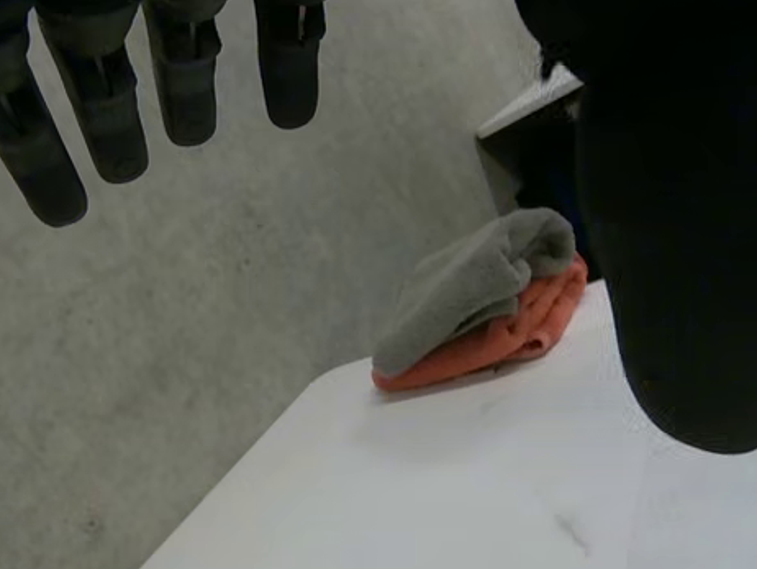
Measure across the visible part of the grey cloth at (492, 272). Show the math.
Physical size ≈ 21.4 cm
Endpoints: (386, 331), (571, 229)
Apparent size = √((571 - 386)² + (331 - 229)²) = 211 px
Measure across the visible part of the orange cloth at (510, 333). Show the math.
Physical size ≈ 20.7 cm
Endpoints: (415, 388), (583, 292)
Apparent size = √((583 - 415)² + (388 - 292)²) = 193 px
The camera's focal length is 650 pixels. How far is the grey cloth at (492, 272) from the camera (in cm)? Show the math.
Depth = focal length × physical size / apparent size = 650 × 21.4 / 211 = 65.9 cm
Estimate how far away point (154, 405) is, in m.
0.803
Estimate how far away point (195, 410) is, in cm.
84.5
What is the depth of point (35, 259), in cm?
73.4
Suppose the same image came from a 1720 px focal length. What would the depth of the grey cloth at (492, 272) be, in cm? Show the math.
Depth = focal length × physical size / apparent size = 1720 × 21.4 / 211 = 174.4 cm
